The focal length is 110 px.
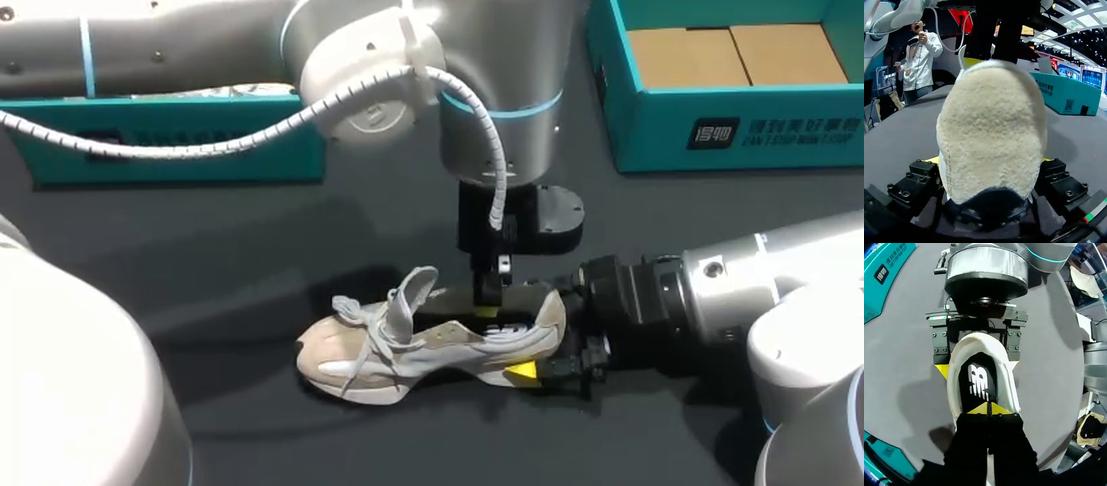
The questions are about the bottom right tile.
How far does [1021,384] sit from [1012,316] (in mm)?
142

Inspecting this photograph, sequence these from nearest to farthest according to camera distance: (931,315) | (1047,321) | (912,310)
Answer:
(931,315) → (912,310) → (1047,321)

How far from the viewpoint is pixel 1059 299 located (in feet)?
0.74

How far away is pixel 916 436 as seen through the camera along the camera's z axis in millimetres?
181

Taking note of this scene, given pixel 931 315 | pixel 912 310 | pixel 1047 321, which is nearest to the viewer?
pixel 931 315

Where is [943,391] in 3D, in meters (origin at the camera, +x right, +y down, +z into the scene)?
(-0.081, 0.051, 0.192)

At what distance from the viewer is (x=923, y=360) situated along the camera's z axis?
0.611 feet

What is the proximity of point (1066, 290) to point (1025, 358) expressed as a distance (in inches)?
13.04

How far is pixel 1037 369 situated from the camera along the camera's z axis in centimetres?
21.6

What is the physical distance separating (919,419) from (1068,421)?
1.405ft

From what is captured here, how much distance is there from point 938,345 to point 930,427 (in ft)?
0.61

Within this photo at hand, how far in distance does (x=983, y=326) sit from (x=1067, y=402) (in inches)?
12.08

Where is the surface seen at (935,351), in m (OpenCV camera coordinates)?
(-0.067, -0.017, 0.130)

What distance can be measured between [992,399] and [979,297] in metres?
0.14

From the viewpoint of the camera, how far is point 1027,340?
0.21 m

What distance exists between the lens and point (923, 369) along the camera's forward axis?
18.6 centimetres

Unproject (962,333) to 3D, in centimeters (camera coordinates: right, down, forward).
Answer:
(-4.4, -5.9, 19.6)

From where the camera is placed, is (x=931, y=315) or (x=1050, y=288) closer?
(x=931, y=315)

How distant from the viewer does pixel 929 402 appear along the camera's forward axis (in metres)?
0.19

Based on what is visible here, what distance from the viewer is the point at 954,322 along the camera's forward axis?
19.4cm

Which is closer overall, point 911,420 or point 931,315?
point 931,315

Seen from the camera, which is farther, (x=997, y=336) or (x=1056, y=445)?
(x=1056, y=445)

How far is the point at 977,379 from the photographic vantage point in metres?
0.16
